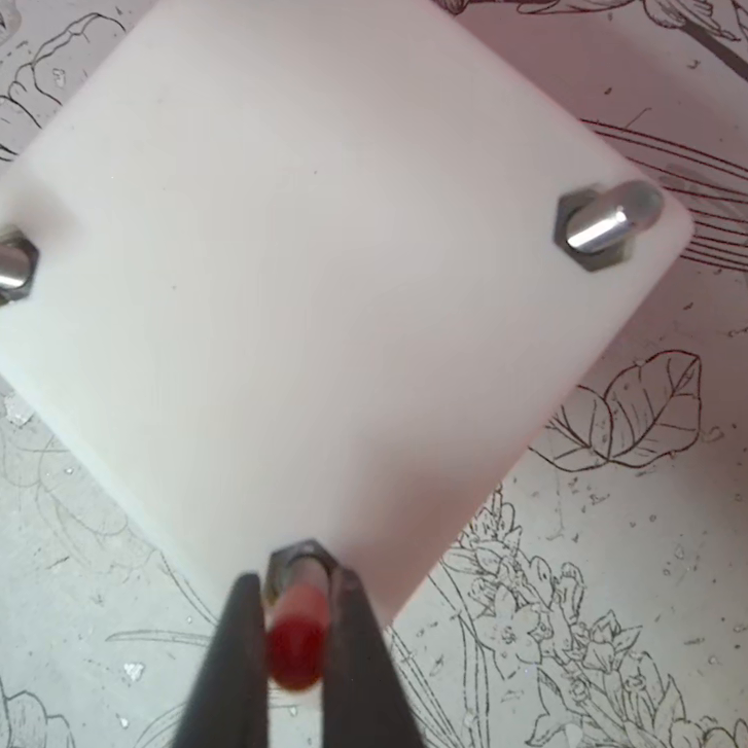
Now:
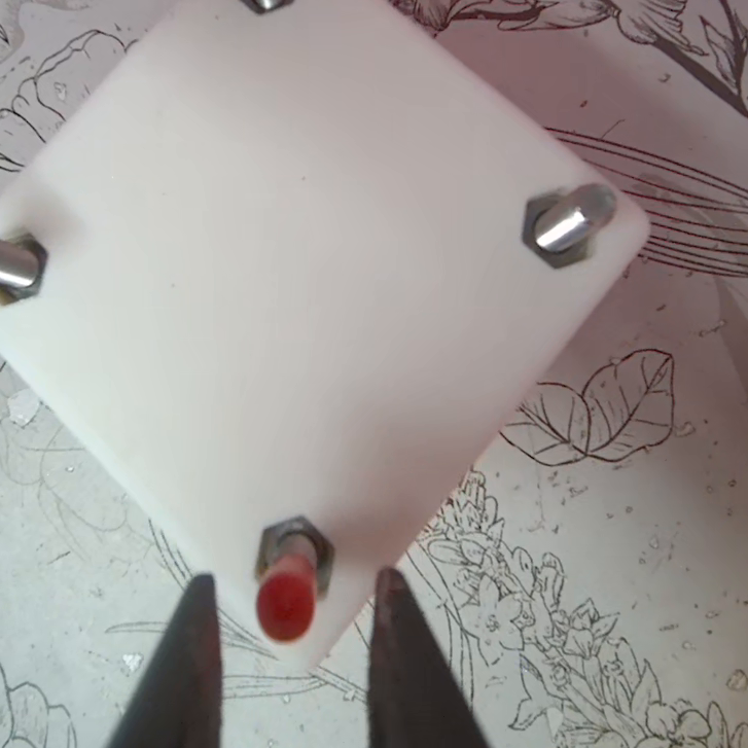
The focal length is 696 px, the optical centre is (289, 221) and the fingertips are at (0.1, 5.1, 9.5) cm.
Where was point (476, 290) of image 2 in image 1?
[504, 296]
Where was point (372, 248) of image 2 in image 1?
[389, 248]
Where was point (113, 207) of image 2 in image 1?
[110, 201]
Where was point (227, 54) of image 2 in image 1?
[236, 34]
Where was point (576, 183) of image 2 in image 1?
[616, 179]
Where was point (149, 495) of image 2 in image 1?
[145, 513]
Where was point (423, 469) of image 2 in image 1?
[444, 489]
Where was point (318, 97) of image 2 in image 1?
[332, 82]
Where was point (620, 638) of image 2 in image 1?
[643, 652]
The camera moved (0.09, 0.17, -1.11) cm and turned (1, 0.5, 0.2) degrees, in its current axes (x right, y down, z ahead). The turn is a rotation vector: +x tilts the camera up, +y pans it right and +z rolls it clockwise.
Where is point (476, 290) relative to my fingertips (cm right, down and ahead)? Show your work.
Same point in image 1: (504, 296)
Lens distortion: small
Without the rotation = (504, 296) rotated by (-1, -0.5, -0.2) degrees = (498, 307)
Disparity in x = 498 - 476 = 22 px
Pixels from centre = 498 - 289 = 209 px
Depth = (focal length * move right - pixels from centre * move ahead) / disparity = (696 * 0.09 - 209 * (-1.11)) / 22 = (62.64 - (-231.99)) / 22 = 294.63 / 22 = 13.4 cm
Right of the camera = (x - centre x) * depth / focal length = (476 - 289) * 13.4 / 696 = 3.6 cm
Down from the camera = (y - centre y) * depth / focal length = (290 - 221) * 13.4 / 696 = 1.3 cm
From the fingertips = (right, down, depth) - fingertips = (3.6, 1.3, 13.4) - (0.1, 5.1, 9.5) = (3.5, -3.8, 3.9) cm
Between the fingers? no
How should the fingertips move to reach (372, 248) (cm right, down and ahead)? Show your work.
Same point in image 1: (389, 248)
Lens distortion: small
Without the rotation = (389, 248) rotated by (-1, -0.5, -0.2) degrees = (383, 260)
Disparity in y = 260 - 248 = 12 px
Pixels from centre = 260 - 221 = 39 px
Depth = (focal length * move down - pixels from centre * move ahead) / disparity = (696 * 0.17 - 39 * (-1.11)) / 12 = (118.32 - (-43.29)) / 12 = 161.61 / 12 = 13.5 cm
Right of the camera = (x - centre x) * depth / focal length = (372 - 289) * 13.5 / 696 = 1.6 cm
Down from the camera = (y - centre y) * depth / focal length = (248 - 221) * 13.5 / 696 = 0.5 cm
From the fingertips = (right, down, depth) - fingertips = (1.6, 0.5, 13.5) - (0.1, 5.1, 9.5) = (1.5, -4.6, 4.0) cm
Between the fingers? no
